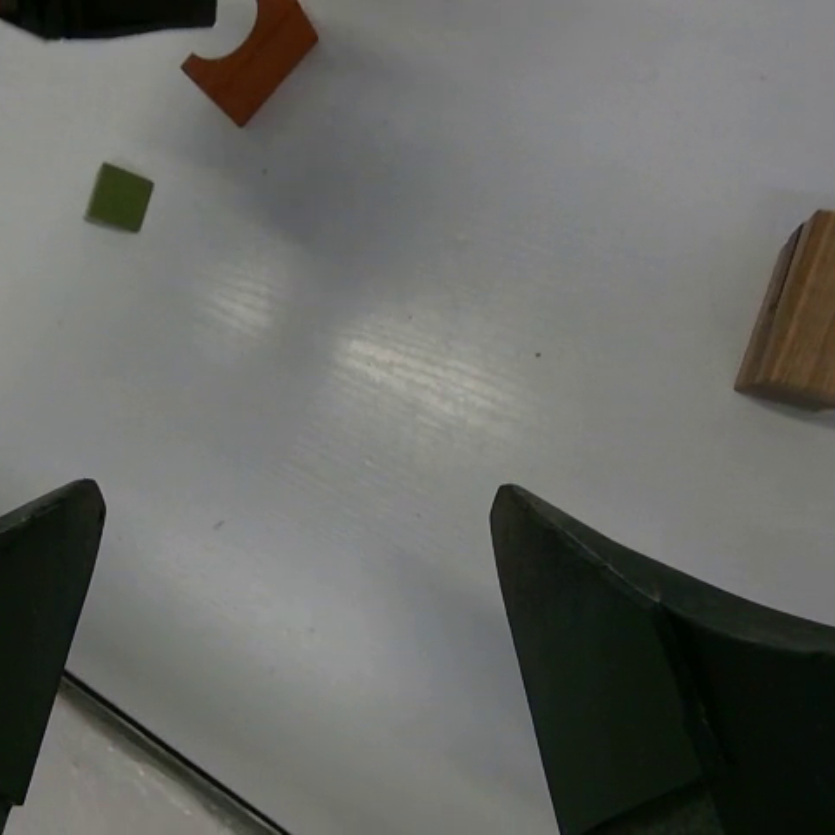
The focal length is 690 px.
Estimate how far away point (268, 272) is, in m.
0.340
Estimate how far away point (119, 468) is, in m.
0.359
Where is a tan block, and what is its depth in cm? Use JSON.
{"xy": [804, 308], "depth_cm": 22.3}
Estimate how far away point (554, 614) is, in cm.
10.9
